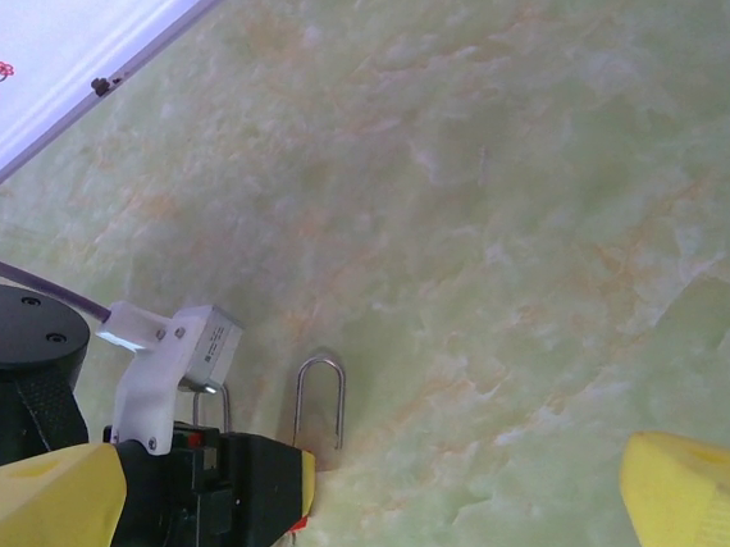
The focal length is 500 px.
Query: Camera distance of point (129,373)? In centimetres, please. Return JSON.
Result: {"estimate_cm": 26.3}
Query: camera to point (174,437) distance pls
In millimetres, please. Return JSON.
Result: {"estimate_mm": 245}
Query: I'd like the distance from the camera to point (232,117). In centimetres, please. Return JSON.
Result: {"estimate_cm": 44.6}
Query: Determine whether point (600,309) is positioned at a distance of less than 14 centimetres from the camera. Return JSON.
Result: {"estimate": false}
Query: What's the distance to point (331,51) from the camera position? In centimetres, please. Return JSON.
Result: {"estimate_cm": 39.9}
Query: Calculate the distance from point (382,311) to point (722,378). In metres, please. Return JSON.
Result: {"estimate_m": 0.179}
